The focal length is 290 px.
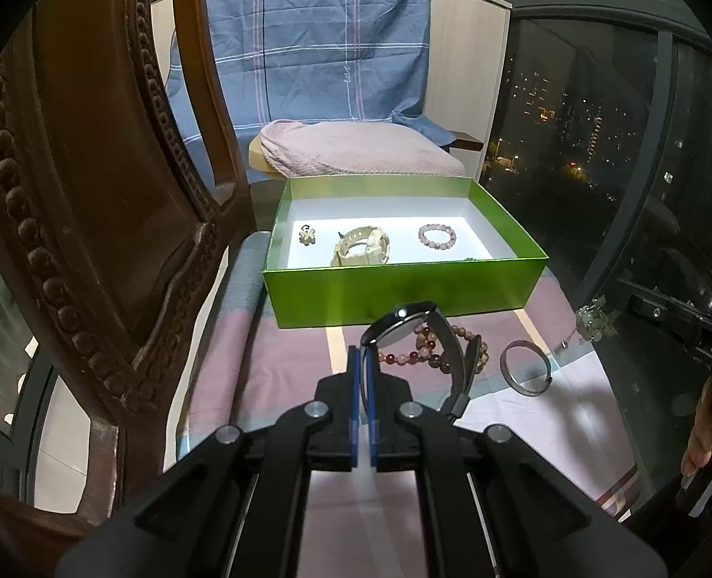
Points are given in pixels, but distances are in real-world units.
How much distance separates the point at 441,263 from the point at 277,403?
17.7cm

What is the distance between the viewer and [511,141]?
0.959 metres

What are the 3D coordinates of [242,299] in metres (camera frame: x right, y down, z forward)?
(-0.104, 0.010, 0.247)

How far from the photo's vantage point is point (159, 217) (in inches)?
6.21

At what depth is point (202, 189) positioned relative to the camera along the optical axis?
0.217 metres

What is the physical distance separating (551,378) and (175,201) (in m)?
0.364

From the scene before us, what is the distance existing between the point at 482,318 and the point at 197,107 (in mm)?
380

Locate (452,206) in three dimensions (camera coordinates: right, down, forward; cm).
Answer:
(15.0, -12.9, 41.1)

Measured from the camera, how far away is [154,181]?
15.0 centimetres

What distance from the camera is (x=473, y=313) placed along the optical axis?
28.7cm

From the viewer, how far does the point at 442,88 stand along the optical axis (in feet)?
2.888

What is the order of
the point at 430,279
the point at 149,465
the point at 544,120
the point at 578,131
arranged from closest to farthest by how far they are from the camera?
the point at 149,465, the point at 430,279, the point at 578,131, the point at 544,120

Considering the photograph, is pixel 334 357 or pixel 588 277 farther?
pixel 588 277

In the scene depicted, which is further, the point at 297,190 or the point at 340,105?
the point at 340,105

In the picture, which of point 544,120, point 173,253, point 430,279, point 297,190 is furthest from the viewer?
point 544,120

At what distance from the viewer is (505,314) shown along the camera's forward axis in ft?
0.937

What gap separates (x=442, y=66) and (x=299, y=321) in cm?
111.2

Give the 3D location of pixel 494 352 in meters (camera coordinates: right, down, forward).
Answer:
(0.135, 0.062, 0.251)

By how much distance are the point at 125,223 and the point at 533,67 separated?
1.302 meters

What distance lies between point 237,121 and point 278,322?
820mm

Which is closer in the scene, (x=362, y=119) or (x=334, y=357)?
(x=334, y=357)

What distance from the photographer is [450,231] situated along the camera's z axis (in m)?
0.390

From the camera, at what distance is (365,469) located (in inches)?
6.88
